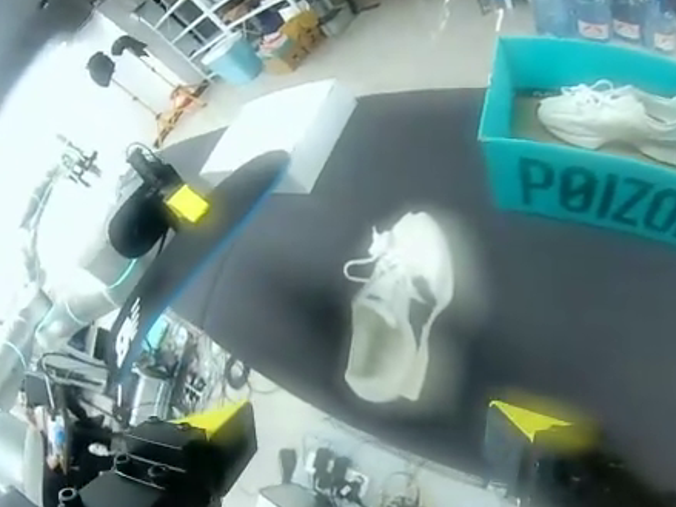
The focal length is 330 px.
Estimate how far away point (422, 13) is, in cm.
214.4
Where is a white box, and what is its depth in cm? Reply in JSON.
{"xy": [301, 122], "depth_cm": 64.3}
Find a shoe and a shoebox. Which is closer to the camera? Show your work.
Shoe: pixel (407, 288), depth ~ 42.3 cm
Shoebox: pixel (639, 201), depth ~ 30.8 cm
Depths: 30.8 < 42.3
Closer to the camera: shoebox
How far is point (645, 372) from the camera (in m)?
0.316
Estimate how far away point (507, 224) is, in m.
0.474
